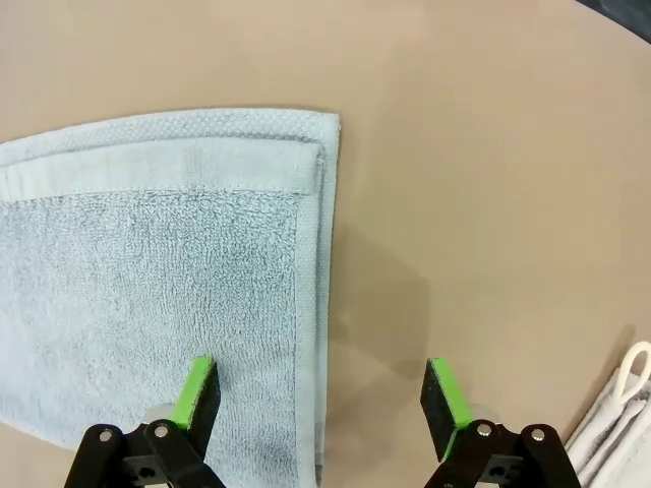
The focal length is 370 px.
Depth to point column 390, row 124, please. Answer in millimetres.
128
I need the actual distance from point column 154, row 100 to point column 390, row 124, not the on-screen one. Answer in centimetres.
9.4
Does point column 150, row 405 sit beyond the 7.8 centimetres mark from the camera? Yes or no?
Yes
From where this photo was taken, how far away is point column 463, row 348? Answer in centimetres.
14.9
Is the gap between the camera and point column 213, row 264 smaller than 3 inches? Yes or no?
No
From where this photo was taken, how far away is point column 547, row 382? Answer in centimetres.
15.2
